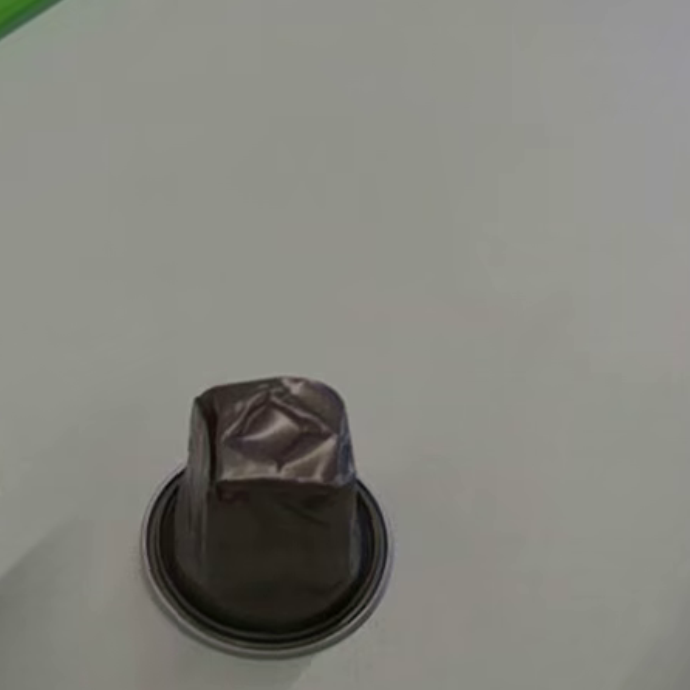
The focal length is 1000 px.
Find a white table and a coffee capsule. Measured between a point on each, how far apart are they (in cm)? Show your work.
White table: at (679, 158), depth: about 20.7 cm
Coffee capsule: at (268, 532), depth: about 12.9 cm
Gap in the image plane: about 11.3 cm
Depth gap = 20.7 - 12.9 = 7.8 cm
Total distance = sqrt(gap in the image plane^2 + depth gap^2) = sqrt(11.3^2 + 7.8^2) = 13.7 cm
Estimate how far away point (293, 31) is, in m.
0.23
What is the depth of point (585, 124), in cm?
21.4
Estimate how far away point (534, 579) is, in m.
0.15
